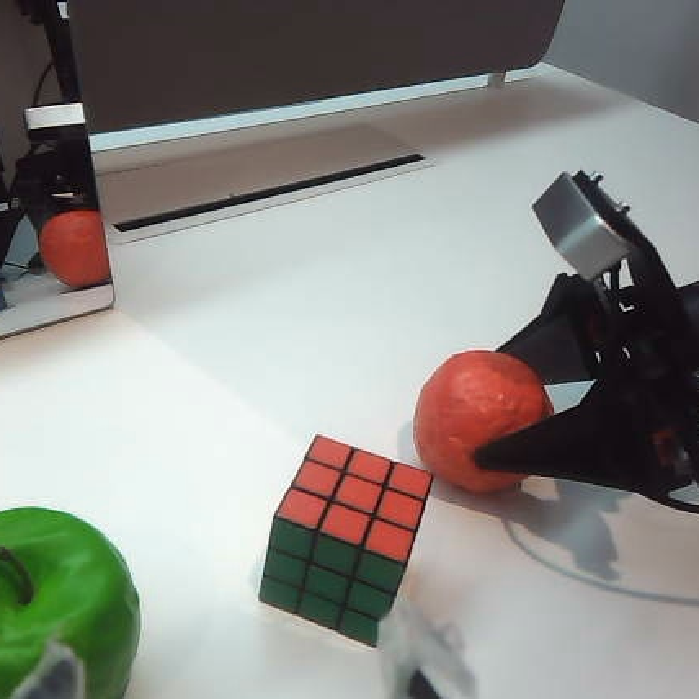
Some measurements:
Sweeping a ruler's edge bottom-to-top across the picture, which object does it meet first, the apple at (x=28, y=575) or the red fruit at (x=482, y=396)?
The apple.
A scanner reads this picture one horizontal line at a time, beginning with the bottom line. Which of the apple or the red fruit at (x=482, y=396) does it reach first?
The apple.
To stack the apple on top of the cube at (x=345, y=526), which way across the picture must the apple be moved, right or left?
Right.
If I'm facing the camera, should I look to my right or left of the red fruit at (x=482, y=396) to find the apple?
Right.
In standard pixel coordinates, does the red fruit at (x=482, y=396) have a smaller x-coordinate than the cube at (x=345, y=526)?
No.
